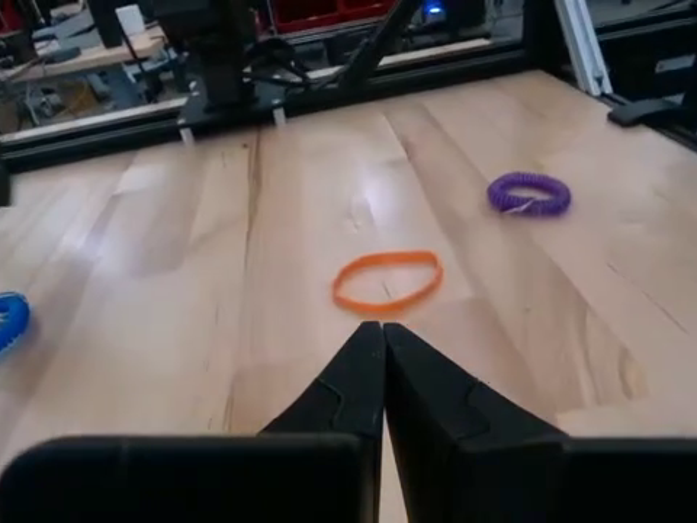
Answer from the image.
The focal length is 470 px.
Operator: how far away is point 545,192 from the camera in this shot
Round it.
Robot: Approximately 13 inches.
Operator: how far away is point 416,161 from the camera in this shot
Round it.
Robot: Approximately 16 inches.
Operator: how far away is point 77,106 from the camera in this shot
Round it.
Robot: Approximately 111 inches.
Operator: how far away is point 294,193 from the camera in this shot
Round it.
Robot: Approximately 15 inches.
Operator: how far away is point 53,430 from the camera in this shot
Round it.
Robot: Approximately 9 inches.
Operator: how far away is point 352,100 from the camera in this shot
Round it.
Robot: Approximately 21 inches.
